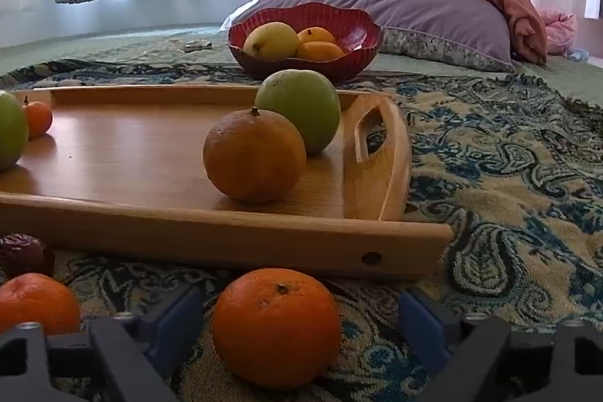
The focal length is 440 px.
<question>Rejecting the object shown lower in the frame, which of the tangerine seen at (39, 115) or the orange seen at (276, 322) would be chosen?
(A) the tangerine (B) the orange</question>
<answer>(A) the tangerine</answer>
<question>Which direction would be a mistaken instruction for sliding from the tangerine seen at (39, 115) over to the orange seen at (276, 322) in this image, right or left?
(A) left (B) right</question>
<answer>(A) left</answer>
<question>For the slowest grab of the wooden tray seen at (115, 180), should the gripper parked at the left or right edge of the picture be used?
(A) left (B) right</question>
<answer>(B) right</answer>
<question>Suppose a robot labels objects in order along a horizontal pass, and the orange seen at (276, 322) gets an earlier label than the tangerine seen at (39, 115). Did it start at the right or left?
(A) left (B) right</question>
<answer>(B) right</answer>
